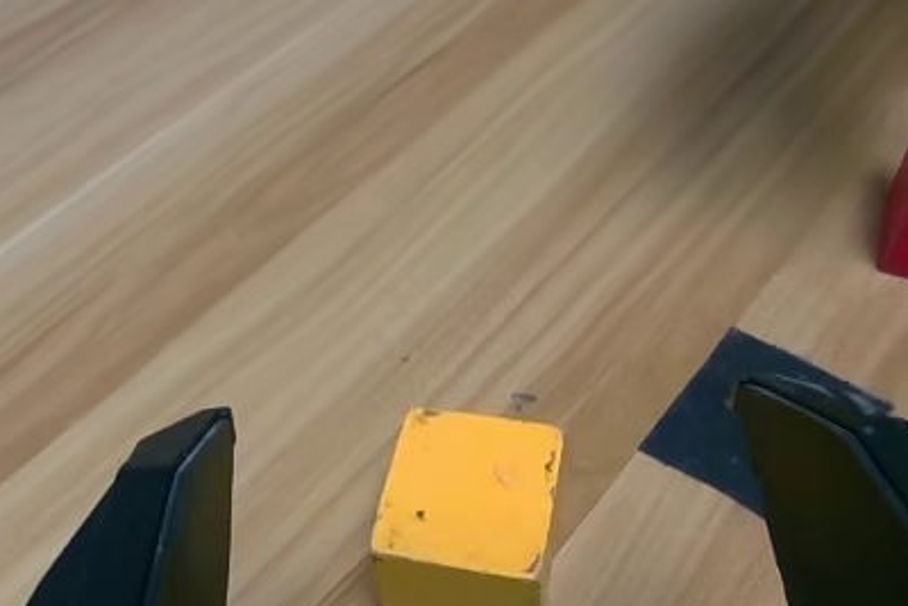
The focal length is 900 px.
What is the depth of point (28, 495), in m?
0.243
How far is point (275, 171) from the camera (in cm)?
32.1
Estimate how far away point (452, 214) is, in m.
0.302
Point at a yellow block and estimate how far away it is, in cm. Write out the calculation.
Location: (459, 539)
Endpoints: (377, 517), (548, 537)
Span in pixels = sqrt((548 - 377)^2 + (537 - 517)^2) = 172 px
Real span: about 3.7 cm
Distance from the camera = focal length * real span / span in pixels = 900 * 3.7 / 172 = 19.4 cm
